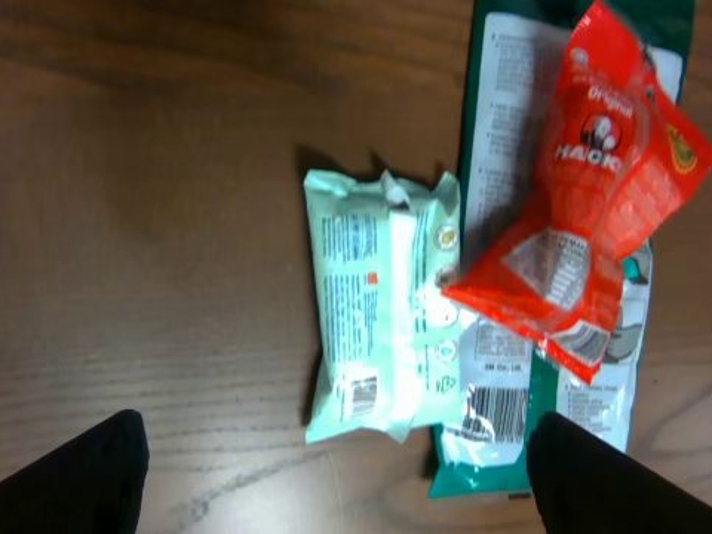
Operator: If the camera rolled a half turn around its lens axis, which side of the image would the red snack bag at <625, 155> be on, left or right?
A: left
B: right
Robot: A
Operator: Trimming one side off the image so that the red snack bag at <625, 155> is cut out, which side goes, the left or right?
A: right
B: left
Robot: A
